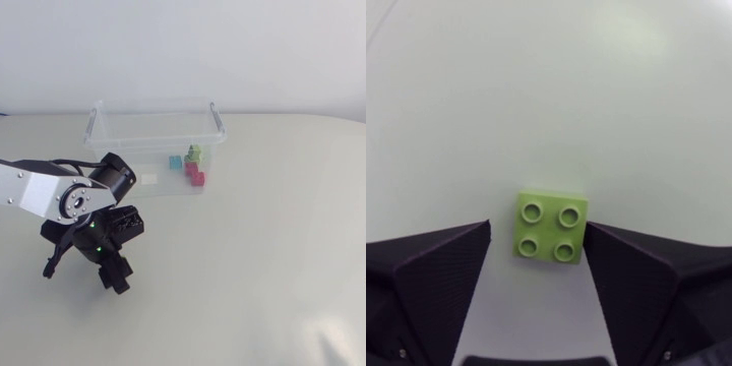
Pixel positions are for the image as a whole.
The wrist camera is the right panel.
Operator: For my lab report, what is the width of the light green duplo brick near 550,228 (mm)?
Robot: I'd say 31 millimeters.
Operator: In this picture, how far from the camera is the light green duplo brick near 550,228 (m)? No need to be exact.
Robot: Its depth is about 0.10 meters.
